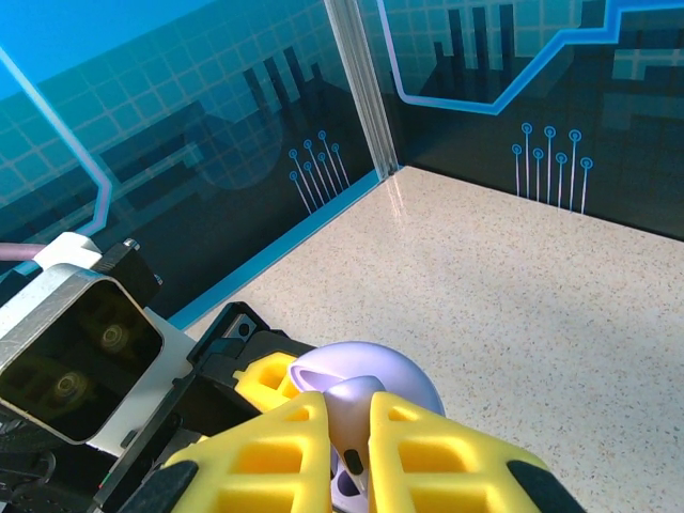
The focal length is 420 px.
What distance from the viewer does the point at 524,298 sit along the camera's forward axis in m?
0.552

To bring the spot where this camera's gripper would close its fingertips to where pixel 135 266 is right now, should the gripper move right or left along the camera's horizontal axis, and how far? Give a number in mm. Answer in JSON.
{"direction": "left", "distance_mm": 72}

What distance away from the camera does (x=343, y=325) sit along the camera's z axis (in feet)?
2.022

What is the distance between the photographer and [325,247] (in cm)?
77.1

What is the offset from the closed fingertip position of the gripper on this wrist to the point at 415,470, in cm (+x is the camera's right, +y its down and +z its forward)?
(1.1, 0.2, -2.1)

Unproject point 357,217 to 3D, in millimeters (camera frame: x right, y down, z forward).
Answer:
(27, -84, 810)

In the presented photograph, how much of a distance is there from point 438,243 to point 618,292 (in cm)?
26.1

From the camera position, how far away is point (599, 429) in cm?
40.9

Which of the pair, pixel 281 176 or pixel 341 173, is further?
pixel 341 173

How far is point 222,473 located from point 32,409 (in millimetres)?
92

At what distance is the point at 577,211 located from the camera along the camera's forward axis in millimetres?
642

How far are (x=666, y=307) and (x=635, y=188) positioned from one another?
0.166 meters

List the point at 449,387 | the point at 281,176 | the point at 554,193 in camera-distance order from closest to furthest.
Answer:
the point at 449,387
the point at 554,193
the point at 281,176

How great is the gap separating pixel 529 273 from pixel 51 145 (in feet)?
2.265

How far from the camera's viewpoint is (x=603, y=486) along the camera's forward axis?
0.374m

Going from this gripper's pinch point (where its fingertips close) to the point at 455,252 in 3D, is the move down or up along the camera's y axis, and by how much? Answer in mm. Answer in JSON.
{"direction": "up", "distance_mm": 47}

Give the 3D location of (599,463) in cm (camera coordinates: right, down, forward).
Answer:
(24.0, 19.0, 38.8)

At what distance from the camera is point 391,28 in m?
0.711

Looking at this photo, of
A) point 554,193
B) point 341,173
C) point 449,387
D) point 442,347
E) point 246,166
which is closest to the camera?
point 449,387

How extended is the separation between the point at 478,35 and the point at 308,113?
1.088ft

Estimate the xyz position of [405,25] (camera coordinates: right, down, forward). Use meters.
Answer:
(0.103, -0.389, 0.686)

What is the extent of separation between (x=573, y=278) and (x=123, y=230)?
67.8 centimetres

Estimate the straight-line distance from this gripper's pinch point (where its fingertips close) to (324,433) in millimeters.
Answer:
22

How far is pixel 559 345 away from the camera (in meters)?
0.488

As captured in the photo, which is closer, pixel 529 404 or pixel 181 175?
pixel 529 404

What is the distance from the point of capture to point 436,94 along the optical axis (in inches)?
28.58

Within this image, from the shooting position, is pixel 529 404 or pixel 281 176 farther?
pixel 281 176
